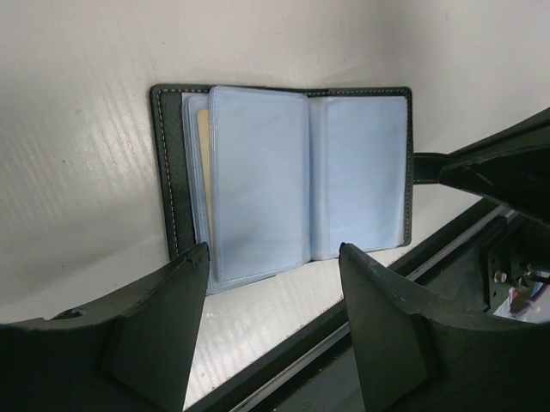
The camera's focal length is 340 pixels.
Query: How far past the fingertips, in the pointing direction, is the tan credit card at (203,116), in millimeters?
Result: 45 mm.
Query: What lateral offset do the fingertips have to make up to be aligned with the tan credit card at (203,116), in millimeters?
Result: 31 mm left.
